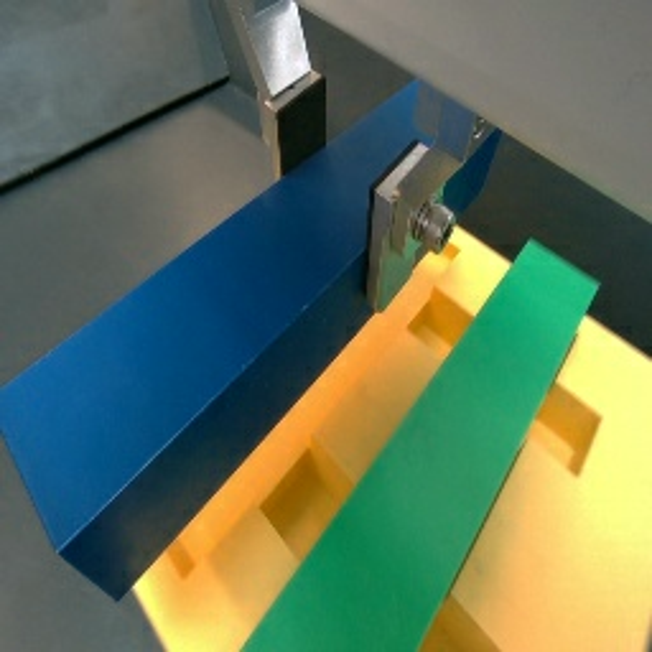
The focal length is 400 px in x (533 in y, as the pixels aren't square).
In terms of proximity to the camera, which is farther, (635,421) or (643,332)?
(643,332)

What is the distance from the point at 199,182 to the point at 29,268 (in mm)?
143

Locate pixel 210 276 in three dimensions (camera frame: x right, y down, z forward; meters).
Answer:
(-0.031, -0.010, 0.113)

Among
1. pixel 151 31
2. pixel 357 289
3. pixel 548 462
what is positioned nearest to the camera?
pixel 357 289

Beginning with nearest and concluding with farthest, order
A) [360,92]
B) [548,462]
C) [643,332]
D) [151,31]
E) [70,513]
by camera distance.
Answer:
[70,513], [548,462], [643,332], [360,92], [151,31]

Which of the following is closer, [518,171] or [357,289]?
[357,289]

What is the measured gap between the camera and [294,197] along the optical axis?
0.133 metres

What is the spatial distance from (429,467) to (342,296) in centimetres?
5.8

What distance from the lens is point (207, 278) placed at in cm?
11.2

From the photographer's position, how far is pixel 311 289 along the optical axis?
113 mm

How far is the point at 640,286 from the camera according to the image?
25.6 centimetres

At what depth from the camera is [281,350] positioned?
0.109m

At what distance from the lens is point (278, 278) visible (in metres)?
0.115

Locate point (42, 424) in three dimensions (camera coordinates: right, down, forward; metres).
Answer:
(-0.062, 0.017, 0.088)

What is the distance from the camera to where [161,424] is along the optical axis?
3.55 inches

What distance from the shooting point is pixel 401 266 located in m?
0.130

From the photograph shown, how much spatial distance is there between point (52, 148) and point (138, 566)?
0.360 metres

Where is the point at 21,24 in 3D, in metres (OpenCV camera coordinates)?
(-0.263, -0.200, 0.349)

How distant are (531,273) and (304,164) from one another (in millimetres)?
127

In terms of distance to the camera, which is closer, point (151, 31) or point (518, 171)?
point (518, 171)

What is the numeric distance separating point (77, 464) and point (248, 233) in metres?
0.066

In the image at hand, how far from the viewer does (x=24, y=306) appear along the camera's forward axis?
0.275m

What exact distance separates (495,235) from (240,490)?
0.245 m
